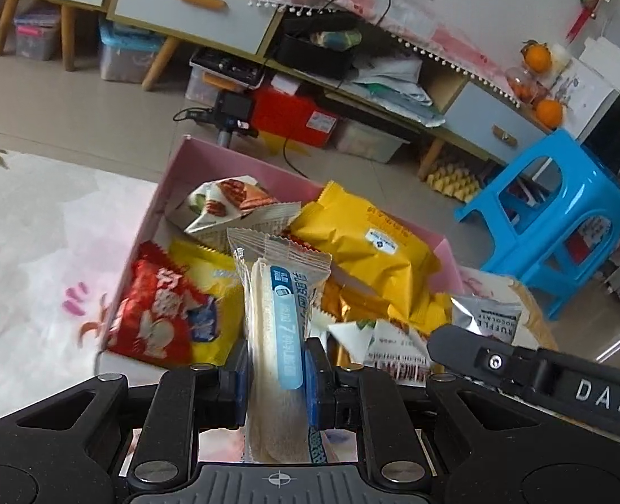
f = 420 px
What's the camera depth reading for point (x=558, y=254), in cm?
It's 126.5cm away.
Point to a blue plastic stool. Not visible? Then just say "NOT_FOUND".
(x=557, y=205)
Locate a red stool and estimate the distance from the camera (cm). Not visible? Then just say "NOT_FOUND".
NOT_FOUND
Is the blue label at (x=281, y=307) out past 8.1cm from the camera? Reply YES or NO. Not visible? Then just say "NOT_FOUND".
YES
What's the depth to the red packet at (x=162, y=313), in cm? Not visible? Then just say "NOT_FOUND".
The red packet at (x=162, y=313) sits about 19.4cm away.
Can you tell if point (x=400, y=204) is more than 200cm away from the camera? Reply YES or NO.
NO
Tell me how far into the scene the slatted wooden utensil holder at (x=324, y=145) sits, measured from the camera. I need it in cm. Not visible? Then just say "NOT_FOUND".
NOT_FOUND
